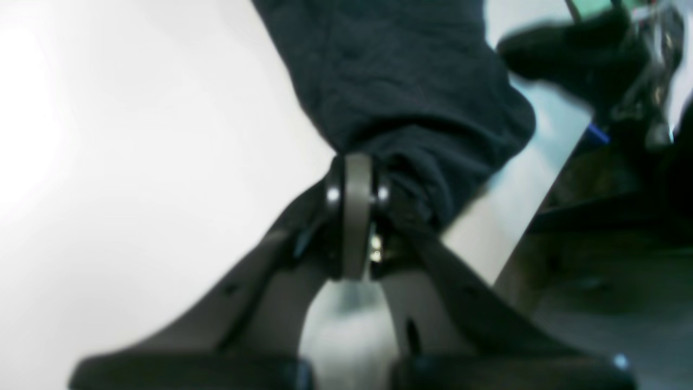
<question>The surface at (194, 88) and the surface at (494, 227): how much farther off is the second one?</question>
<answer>0.098 meters.</answer>
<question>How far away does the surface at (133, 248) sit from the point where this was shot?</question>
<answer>0.124 meters.</answer>
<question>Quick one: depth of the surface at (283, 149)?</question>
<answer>0.165 meters.</answer>
